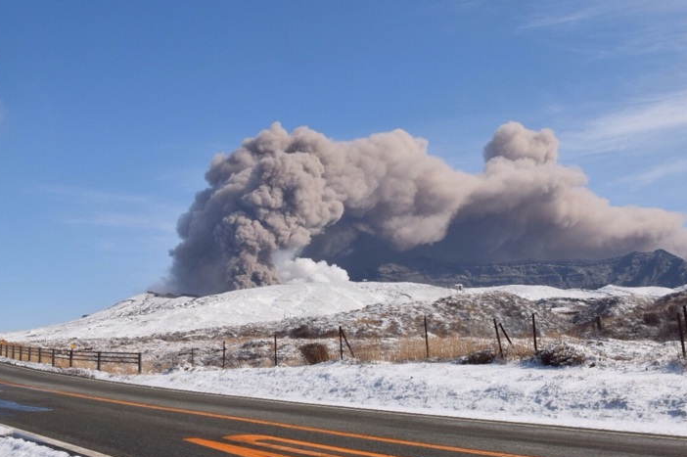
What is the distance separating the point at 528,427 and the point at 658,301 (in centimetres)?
3930

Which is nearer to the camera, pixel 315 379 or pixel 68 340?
pixel 315 379

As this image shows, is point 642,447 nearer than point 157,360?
Yes

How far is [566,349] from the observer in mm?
17232

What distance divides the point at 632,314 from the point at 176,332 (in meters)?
48.8

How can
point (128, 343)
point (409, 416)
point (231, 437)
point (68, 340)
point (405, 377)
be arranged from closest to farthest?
point (231, 437) < point (409, 416) < point (405, 377) < point (128, 343) < point (68, 340)

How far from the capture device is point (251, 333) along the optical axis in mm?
60444

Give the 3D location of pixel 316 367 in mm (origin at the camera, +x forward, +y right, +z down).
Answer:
(20892, -811, 4241)

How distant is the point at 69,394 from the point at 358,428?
10889mm

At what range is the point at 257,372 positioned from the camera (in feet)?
71.3

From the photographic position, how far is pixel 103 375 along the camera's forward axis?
2824cm

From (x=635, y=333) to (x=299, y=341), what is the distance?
17832 mm

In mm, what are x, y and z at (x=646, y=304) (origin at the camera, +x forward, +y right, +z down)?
(45197, 20352, 5138)

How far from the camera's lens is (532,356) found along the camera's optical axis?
58.8 feet

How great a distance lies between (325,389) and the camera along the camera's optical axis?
17.1 m

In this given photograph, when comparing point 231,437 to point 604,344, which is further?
point 604,344

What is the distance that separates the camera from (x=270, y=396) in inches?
665

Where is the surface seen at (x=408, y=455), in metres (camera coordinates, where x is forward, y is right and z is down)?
(8.19, 0.78, 2.71)

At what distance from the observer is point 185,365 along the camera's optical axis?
29089 millimetres

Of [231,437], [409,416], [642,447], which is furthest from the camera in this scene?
[409,416]

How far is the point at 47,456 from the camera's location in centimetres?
890

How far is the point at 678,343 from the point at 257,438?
2129 centimetres

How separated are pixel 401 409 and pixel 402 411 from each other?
375 mm
